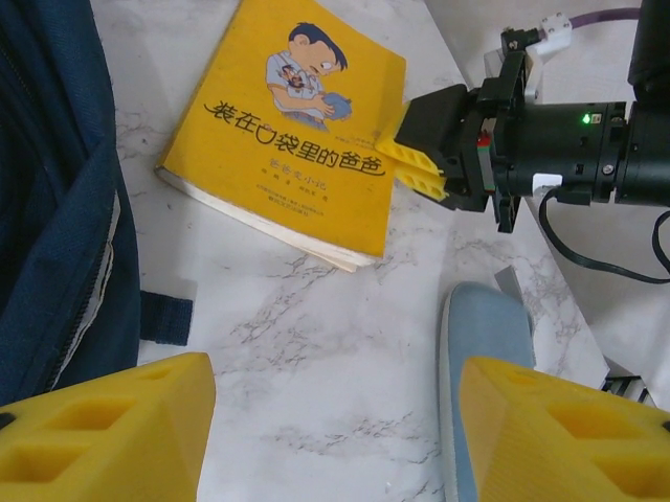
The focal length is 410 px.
Relative to the jaws, the side-to-side position of the bag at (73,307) is 7.7 centimeters left.
Relative to the camera, the bag sits at a depth of 11.8 centimeters.
